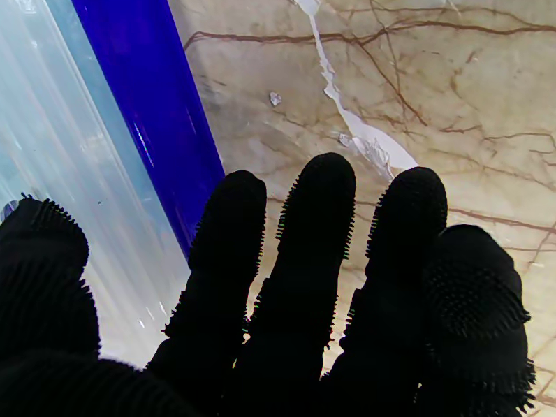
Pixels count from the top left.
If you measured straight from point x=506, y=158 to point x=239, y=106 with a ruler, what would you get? 3.7 inches
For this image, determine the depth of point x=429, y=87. 4.8 inches
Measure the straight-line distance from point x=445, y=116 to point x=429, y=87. 0.4 inches
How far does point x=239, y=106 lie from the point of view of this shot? 6.0 inches
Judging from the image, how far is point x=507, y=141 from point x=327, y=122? 2.3 inches
